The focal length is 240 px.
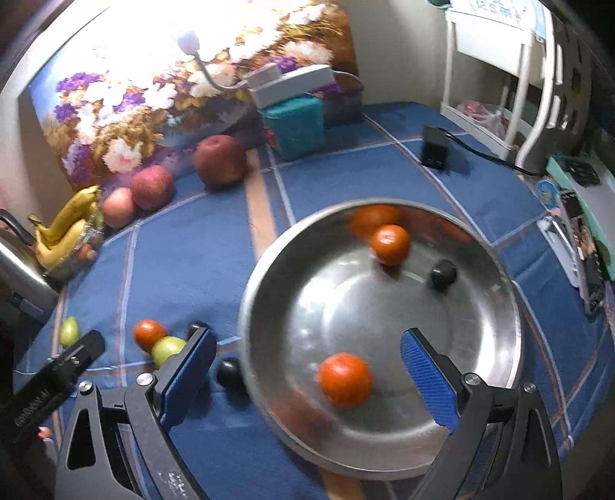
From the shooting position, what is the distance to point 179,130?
1.002ft

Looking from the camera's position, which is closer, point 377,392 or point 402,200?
point 377,392

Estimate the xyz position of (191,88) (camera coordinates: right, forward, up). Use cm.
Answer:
(-18.1, 26.1, 27.7)

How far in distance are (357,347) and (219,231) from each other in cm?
20.1

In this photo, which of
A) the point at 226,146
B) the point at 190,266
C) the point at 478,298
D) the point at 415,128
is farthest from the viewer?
the point at 415,128

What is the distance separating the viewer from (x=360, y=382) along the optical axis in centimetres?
13.7

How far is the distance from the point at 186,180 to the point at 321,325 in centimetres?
33.6

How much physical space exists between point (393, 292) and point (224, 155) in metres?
0.264

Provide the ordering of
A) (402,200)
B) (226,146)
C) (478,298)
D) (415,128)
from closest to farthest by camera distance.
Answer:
1. (478,298)
2. (402,200)
3. (226,146)
4. (415,128)

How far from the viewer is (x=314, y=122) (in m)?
0.291

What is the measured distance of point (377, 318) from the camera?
19.2 cm

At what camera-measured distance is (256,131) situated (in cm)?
35.0

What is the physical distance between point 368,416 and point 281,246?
0.159m

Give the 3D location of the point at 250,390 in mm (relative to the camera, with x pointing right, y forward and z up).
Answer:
(-39, 144, -87)

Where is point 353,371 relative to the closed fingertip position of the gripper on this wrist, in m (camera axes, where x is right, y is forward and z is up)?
(0.030, 0.010, -0.033)

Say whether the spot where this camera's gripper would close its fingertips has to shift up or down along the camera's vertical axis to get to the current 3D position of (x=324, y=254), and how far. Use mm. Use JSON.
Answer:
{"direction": "up", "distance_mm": 46}

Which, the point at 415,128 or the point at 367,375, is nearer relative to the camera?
the point at 367,375

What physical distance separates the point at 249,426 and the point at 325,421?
6.2cm

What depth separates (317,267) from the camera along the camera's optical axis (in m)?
0.222

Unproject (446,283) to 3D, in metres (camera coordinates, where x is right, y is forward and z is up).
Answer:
(0.124, 0.183, -0.017)

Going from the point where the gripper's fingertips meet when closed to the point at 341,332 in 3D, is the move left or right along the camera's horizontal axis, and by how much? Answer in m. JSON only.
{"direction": "right", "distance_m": 0.028}

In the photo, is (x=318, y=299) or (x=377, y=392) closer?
(x=377, y=392)

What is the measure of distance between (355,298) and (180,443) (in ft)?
0.712

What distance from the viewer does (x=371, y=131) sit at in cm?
35.1

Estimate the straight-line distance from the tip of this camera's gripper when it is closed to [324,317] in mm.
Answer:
72

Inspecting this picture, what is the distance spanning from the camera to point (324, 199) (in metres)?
0.272

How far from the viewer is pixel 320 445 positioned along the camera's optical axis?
4.87 inches
